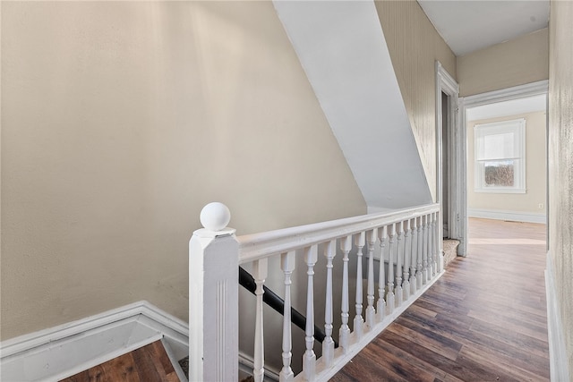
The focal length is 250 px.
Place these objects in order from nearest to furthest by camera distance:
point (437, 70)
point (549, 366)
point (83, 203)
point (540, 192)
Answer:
point (83, 203) → point (549, 366) → point (437, 70) → point (540, 192)

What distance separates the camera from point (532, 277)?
234cm

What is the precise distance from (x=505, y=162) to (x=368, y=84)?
6.08 meters

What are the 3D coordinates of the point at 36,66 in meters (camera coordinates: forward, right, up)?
(0.97, -0.98, 0.49)

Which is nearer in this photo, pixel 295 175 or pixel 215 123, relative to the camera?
pixel 215 123

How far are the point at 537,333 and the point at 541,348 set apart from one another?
0.17 meters

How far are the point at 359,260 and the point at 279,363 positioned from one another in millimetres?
1266

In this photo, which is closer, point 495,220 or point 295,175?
point 295,175

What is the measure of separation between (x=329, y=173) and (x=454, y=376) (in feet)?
5.33

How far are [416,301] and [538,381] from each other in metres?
0.79

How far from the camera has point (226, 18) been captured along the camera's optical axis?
154 cm

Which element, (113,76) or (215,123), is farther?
(215,123)

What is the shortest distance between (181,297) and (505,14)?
12.0 ft

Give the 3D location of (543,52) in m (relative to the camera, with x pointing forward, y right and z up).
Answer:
(2.56, 2.66, 1.44)

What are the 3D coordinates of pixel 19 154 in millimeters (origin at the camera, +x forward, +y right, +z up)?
(940, -1017, 140)

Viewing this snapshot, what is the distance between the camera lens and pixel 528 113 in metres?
5.46

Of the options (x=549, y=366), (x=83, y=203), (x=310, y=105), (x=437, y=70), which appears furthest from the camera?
(x=437, y=70)

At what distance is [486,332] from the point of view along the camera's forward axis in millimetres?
1560

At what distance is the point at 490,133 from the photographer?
608cm

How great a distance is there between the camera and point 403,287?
1913 millimetres

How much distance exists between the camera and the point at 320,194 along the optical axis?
7.40 ft

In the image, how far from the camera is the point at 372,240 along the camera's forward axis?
1.50 metres

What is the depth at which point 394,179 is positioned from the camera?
2443 millimetres
